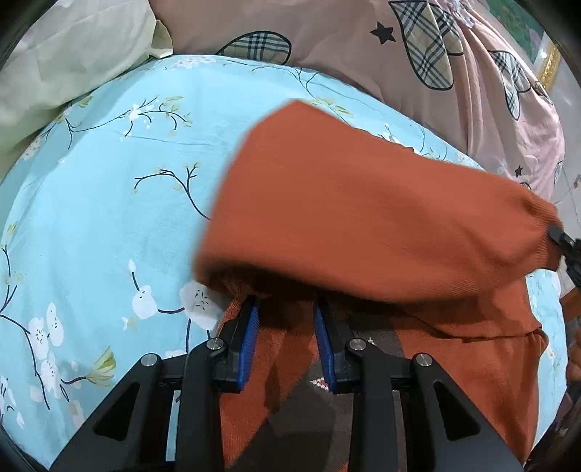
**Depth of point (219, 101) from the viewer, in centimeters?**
about 22.4 cm

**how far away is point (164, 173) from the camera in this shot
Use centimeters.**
about 16.3 cm

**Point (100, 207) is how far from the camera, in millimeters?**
about 129 mm

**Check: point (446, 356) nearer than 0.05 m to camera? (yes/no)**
no

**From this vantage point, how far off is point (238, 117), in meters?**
about 0.218 m

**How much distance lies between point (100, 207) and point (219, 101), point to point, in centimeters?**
about 18.4 cm

